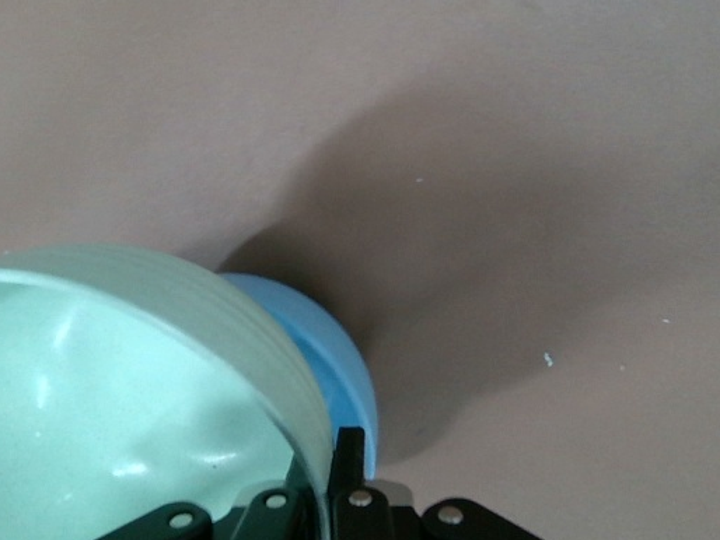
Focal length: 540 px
Of pixel (314, 44) and the green bowl located at (86, 399), the one with the larger depth is pixel (314, 44).
From where the picture was taken, the blue bowl located at (324, 357) is about 193 millimeters away.
In camera coordinates, pixel (446, 58) has a depth of 201 millimeters.
Measured from the camera, pixel (245, 411) is 184 millimeters away.
